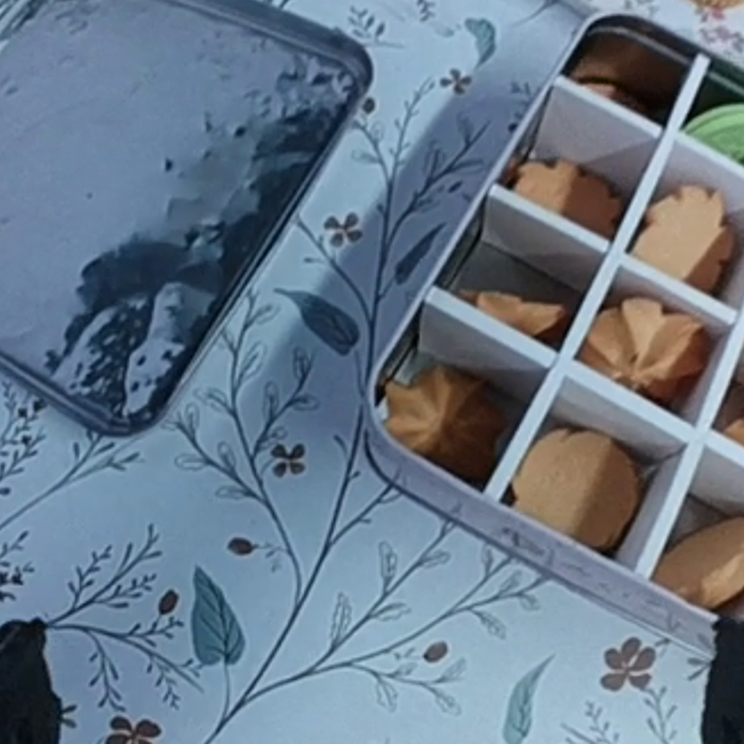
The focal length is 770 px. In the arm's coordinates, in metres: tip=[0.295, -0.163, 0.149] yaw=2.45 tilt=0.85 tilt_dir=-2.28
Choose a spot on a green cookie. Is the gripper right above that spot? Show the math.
Green cookie: pixel (738, 130)
Where the gripper would land: (373, 632)
Offset right in the image ≈ 0.131 m
Offset up in the image ≈ 0.162 m
Image right, in the arm's axes = (cos(yaw), sin(yaw)) = (cos(2.45), sin(2.45)) = (-0.770, 0.638)
Image up, in the arm's axes = (-sin(yaw), cos(yaw)) = (-0.638, -0.770)
Move = offset right × image right + offset up × image up = 0.131 × (-0.770, 0.638) + 0.162 × (-0.638, -0.770) = (-0.204, -0.041) m
Goal = tip + move = (0.295, -0.163) + (-0.204, -0.041) = (0.091, -0.204) m
Distance to move = √((-0.204)² + (-0.041)²) = 0.208 m
Lined up (within 0.02 m)? 0.208 ≥ 0.02, so no
